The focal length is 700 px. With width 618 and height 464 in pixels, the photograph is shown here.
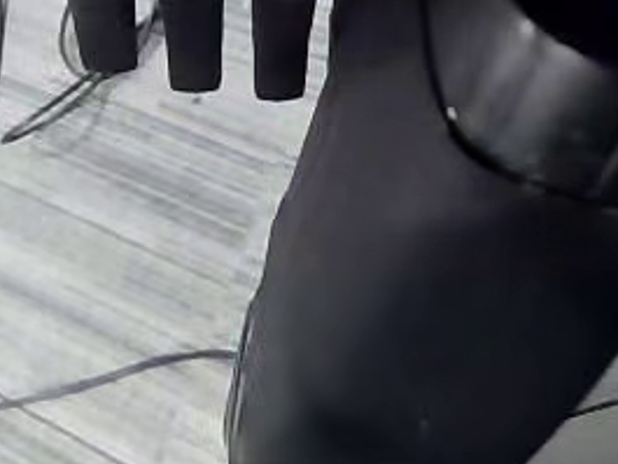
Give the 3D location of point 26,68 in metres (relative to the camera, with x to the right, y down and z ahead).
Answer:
(-0.289, -0.167, 0.701)

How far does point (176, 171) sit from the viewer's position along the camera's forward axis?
660mm

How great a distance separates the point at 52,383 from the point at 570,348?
689mm

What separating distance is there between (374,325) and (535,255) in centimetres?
2.6

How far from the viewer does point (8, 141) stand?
2.323 feet

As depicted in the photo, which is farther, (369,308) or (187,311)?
(187,311)

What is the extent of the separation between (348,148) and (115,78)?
0.639 meters

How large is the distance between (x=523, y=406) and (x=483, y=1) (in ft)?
0.169

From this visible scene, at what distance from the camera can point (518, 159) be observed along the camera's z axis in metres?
0.066

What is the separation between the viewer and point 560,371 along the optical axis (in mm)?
82

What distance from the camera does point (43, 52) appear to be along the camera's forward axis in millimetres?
695

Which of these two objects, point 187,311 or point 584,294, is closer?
point 584,294

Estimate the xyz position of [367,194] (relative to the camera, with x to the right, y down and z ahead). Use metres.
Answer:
(0.007, -0.005, 0.082)

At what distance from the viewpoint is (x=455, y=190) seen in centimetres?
7.3

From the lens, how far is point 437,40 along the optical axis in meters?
0.066

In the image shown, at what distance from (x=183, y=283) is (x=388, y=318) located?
0.586 m

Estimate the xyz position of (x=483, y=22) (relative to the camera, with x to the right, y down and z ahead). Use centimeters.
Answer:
(1.6, -1.9, 6.1)

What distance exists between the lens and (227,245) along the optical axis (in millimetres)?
648

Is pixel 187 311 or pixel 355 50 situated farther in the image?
pixel 187 311

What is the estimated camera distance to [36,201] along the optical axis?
70.0cm
